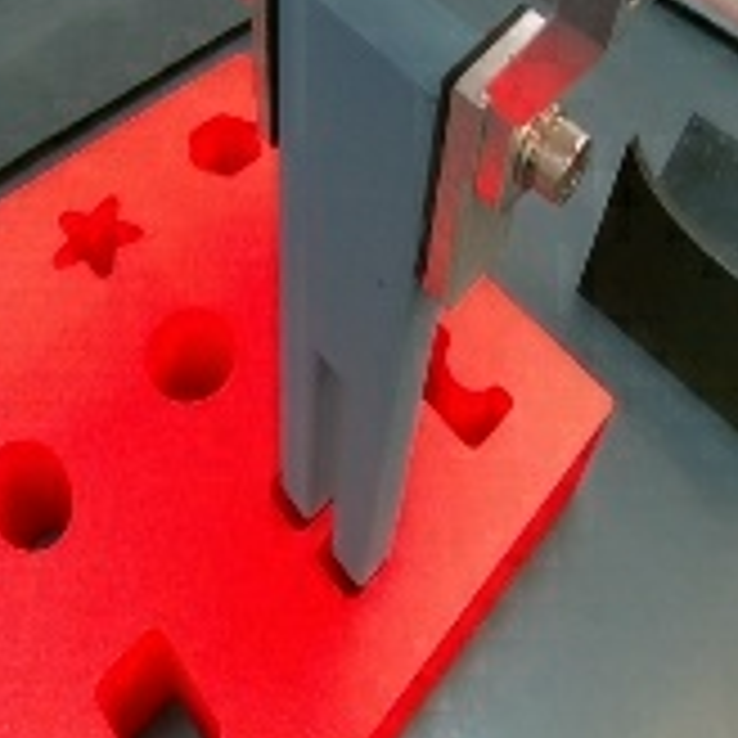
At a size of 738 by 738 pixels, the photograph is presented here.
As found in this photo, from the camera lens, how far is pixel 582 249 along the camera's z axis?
0.389 m

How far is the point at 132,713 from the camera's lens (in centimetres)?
23.9

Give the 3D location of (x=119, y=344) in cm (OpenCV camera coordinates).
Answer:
(-9.7, -0.7, 26.9)

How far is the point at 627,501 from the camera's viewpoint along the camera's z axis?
1.040 feet

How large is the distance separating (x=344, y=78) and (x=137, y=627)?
6.03 inches

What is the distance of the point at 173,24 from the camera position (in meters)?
0.425

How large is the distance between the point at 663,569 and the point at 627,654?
0.036 meters

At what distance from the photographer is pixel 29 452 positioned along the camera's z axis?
0.819 ft

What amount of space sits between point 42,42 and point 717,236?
0.383m

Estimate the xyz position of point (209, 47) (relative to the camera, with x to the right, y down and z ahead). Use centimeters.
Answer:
(-10.4, -15.8, 44.7)

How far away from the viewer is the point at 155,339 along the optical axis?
0.276 metres

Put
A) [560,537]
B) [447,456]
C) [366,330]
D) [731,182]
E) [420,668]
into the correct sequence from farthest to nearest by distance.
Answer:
[731,182] > [560,537] > [447,456] > [420,668] > [366,330]

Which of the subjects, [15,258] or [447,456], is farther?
[15,258]

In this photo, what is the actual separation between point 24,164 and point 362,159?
31.7 cm

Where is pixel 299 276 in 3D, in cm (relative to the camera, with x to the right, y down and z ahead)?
(-1.7, -1.7, 16.7)

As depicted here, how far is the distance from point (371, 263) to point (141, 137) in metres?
0.221

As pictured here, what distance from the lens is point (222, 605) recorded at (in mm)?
226

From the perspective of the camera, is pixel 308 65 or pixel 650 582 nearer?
pixel 308 65

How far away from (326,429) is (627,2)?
0.130 m

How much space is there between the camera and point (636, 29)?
50.1cm

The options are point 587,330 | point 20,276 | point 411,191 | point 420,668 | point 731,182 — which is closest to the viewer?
point 411,191

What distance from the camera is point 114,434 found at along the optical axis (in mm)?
250
